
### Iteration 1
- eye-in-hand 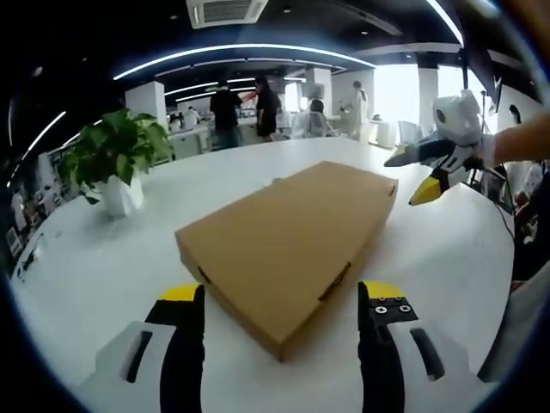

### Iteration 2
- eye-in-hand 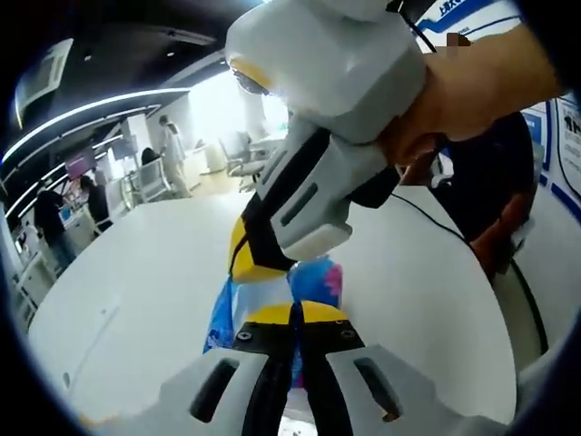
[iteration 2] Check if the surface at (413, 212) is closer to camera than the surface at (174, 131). yes
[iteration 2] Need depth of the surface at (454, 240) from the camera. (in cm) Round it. 23 cm
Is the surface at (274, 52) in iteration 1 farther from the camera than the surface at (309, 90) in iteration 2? yes
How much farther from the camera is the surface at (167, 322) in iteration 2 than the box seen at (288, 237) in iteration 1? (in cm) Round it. 3 cm
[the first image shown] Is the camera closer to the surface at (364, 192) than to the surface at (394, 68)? yes
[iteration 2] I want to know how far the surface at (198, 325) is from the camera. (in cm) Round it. 18 cm
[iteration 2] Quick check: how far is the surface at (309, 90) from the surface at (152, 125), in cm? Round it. 652 cm
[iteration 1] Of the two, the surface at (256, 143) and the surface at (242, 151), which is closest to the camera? the surface at (242, 151)
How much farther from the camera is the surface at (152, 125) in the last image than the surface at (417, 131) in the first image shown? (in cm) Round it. 192 cm
